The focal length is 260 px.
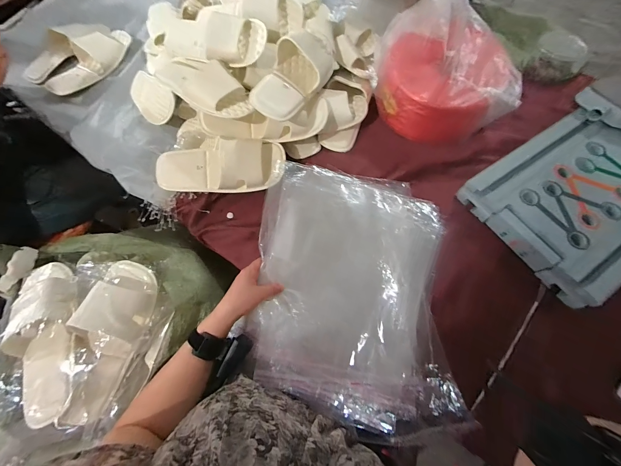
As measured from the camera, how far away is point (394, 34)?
56.2 cm

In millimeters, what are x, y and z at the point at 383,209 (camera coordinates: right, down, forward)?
(154, -49, 550)

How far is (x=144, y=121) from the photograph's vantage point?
0.69 meters

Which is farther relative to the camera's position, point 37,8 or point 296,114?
point 37,8

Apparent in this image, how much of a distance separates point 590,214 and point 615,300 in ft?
1.45

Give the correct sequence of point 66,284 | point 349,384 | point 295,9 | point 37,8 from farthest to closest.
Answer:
point 37,8, point 295,9, point 66,284, point 349,384

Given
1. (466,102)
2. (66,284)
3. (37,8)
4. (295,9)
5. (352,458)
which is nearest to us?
(352,458)

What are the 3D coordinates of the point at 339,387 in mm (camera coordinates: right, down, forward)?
(49, 255, 433)

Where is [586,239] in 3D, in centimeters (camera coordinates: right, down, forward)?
(53.6, 1.3, 50.9)

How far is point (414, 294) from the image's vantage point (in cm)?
49.6

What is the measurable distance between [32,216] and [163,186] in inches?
20.03

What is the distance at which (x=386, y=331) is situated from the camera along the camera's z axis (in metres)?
0.46

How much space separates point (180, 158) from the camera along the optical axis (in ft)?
1.93

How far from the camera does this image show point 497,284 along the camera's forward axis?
1.620ft

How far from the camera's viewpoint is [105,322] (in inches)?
18.23

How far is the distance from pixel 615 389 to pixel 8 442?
1075 millimetres

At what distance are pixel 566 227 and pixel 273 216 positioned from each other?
58.2cm

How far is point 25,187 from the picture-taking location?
745 millimetres

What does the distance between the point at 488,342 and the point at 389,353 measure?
19.7 centimetres

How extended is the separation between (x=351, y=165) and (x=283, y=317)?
387mm

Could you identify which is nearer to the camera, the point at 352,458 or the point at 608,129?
the point at 352,458

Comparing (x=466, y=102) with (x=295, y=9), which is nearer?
(x=466, y=102)

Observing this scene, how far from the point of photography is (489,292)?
0.49 meters
